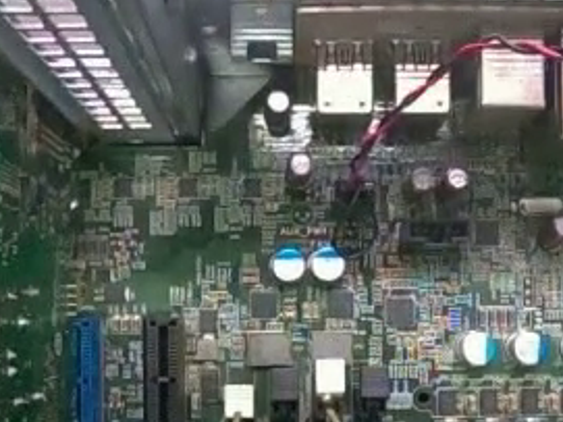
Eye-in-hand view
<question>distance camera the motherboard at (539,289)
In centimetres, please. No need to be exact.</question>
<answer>20</answer>
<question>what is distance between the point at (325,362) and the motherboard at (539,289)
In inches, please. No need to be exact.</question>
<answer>2</answer>
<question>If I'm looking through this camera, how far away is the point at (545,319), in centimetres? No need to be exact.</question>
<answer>20</answer>
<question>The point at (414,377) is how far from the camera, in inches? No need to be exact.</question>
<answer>8</answer>
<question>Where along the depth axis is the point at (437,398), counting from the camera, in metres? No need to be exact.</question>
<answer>0.20</answer>
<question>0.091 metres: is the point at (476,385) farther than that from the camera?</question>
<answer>Yep.</answer>
